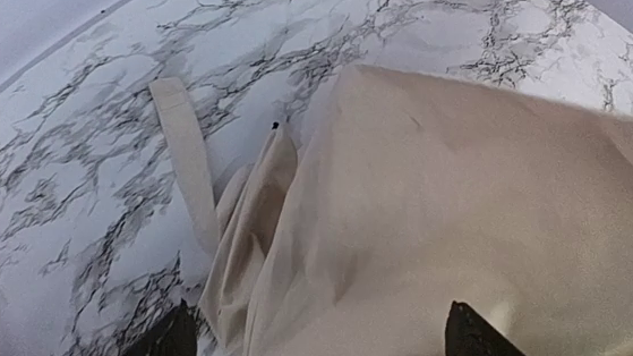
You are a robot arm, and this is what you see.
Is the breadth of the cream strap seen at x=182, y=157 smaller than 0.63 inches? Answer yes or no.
no

